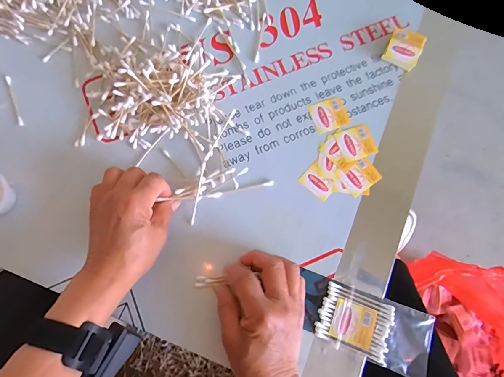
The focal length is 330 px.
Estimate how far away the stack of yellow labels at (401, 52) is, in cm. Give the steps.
Opposite edges: (412, 30), (395, 65)
Actual size: about 5.0 cm
Size in pixels = sqrt((412 - 395)^2 + (65 - 30)^2) = 39 px
Depth = focal length * actual size / size in pixels = 330 * 5.0 / 39 = 42.3 cm
